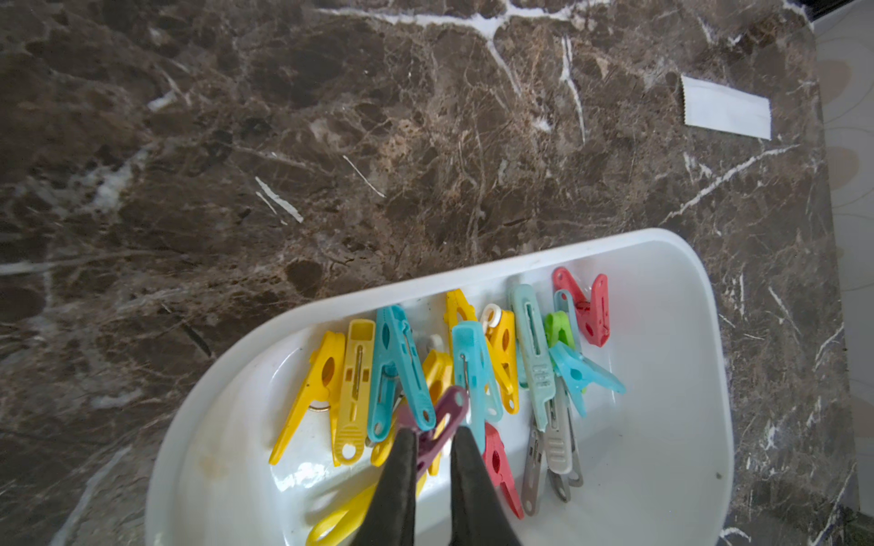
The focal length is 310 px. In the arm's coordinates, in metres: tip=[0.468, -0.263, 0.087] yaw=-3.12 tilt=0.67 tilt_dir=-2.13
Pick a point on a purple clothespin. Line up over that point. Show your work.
Purple clothespin: pixel (449, 411)
Going straight down, the gripper lands at: (395, 405)
Gap right in the picture ≈ 0.019 m
Gap up in the picture ≈ 0.000 m
Picture right, in the arm's axes = (cos(yaw), sin(yaw)) = (cos(-3.12), sin(-3.12)) = (-1.000, -0.022)
Picture up, in the arm's axes = (-sin(yaw), cos(yaw)) = (0.022, -1.000)
Move = gap right · picture right + gap up · picture up = 0.019 · (-1.000, -0.022) + 0.000 · (0.022, -1.000) = (-0.019, 0.000) m
Goal = tip + move = (0.468, -0.263) + (-0.019, 0.000) = (0.449, -0.263) m
Distance to move = √((-0.019)² + 0.000²) = 0.019 m
Lined up to begin with (within 0.02 m)? 0.019 < 0.02, so yes
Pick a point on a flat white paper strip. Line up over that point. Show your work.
Flat white paper strip: pixel (727, 109)
Going straight down, the gripper lands at: (395, 405)
Gap right in the picture ≈ 0.331 m
Gap up in the picture ≈ 0.213 m
Picture right, in the arm's axes = (cos(yaw), sin(yaw)) = (cos(-3.12), sin(-3.12)) = (-1.000, -0.022)
Picture up, in the arm's axes = (-sin(yaw), cos(yaw)) = (0.022, -1.000)
Move = gap right · picture right + gap up · picture up = 0.331 · (-1.000, -0.022) + 0.213 · (0.022, -1.000) = (-0.326, -0.220) m
Goal = tip + move = (0.468, -0.263) + (-0.326, -0.220) = (0.142, -0.483) m
Distance to move = √((-0.326)² + (-0.220)²) = 0.393 m
Lined up to begin with (within 0.02 m)? 0.393 ≥ 0.02, so no
